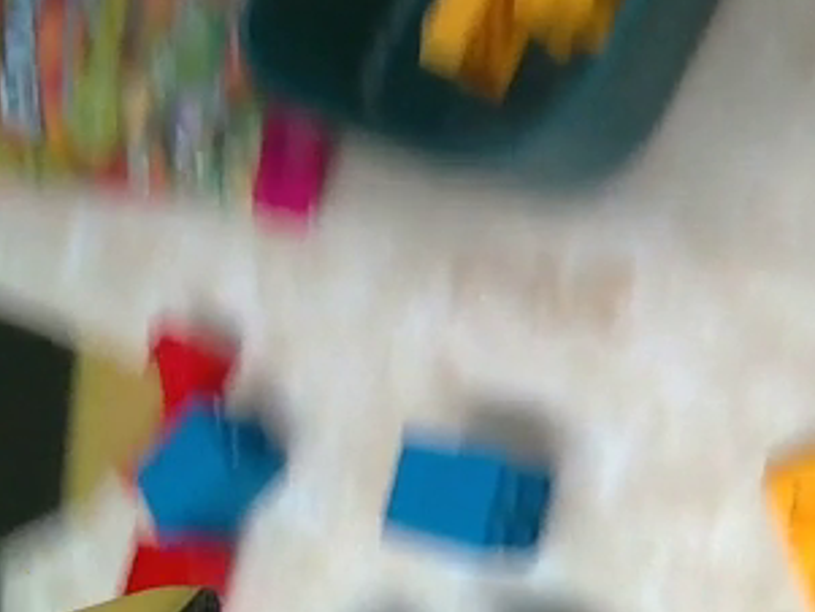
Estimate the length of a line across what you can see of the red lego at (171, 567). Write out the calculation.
Actual span ~ 3.6 cm
Edges: (131, 567), (231, 567)
Apparent span = 231 - 131 = 100 px
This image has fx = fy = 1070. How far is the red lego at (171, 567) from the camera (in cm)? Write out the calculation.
Depth = focal length * actual span / apparent span = 1070 * 3.6 / 100 = 38.5 cm
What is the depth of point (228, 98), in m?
0.434
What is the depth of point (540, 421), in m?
0.357
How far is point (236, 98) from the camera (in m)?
0.433
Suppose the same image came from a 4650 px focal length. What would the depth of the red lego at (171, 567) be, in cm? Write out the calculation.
Depth = focal length * actual span / apparent span = 4650 * 3.6 / 100 = 167.4 cm
